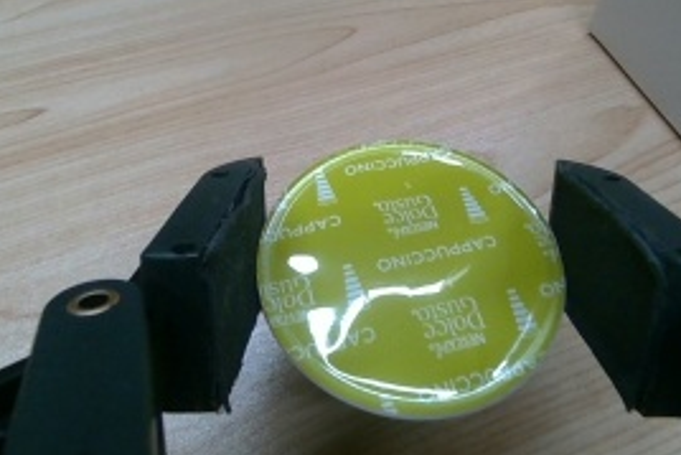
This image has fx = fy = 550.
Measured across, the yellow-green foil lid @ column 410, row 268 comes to 4.6 cm.
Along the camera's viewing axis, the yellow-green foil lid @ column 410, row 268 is 8.4 cm out.
